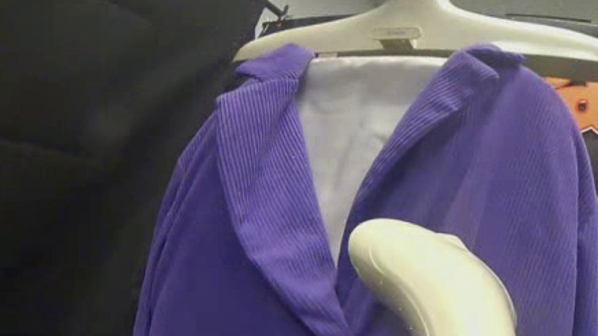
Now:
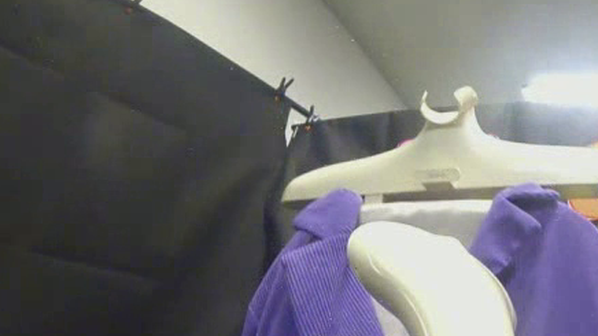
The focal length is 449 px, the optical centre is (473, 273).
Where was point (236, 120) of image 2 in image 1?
[207, 14]
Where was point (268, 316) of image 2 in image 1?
[193, 167]
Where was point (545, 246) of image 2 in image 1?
[501, 102]
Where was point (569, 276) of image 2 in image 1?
[525, 135]
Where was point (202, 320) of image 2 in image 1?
[142, 210]
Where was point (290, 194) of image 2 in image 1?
[240, 56]
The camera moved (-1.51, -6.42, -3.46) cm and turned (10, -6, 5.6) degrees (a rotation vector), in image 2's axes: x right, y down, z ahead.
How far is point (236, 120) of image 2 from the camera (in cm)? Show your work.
Same point in image 1: (207, 14)
Lens distortion: too large to triangulate
Estimated depth ~ 101.1 cm
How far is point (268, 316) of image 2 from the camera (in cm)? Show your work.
Same point in image 1: (193, 167)
Lens distortion: too large to triangulate
Estimated depth ~ 37.6 cm
